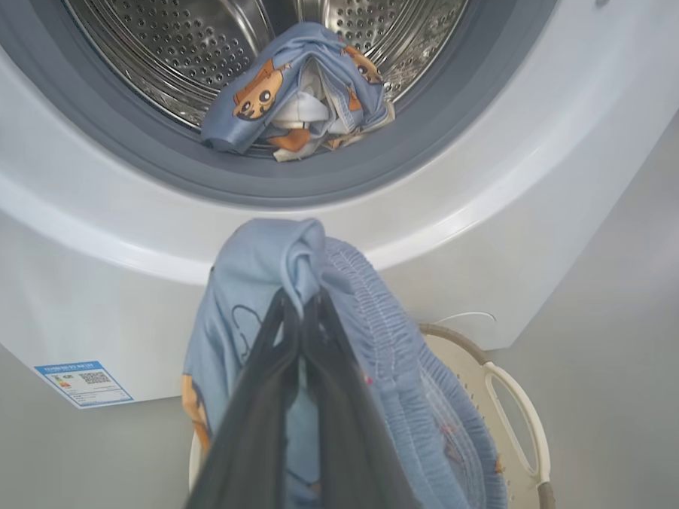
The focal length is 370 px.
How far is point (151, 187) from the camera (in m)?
0.28
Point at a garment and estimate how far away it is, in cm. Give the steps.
Location: (303, 103)
Endpoints: (208, 145), (368, 59)
Size in the image = √((368 − 208)² + (145 − 59)²) = 182 px
Physical size ≈ 14.7 cm
Depth = focal length × physical size / size in the image = 370 × 14.7 / 182 = 29.9 cm
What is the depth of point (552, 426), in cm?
47.3
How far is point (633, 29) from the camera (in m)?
0.23
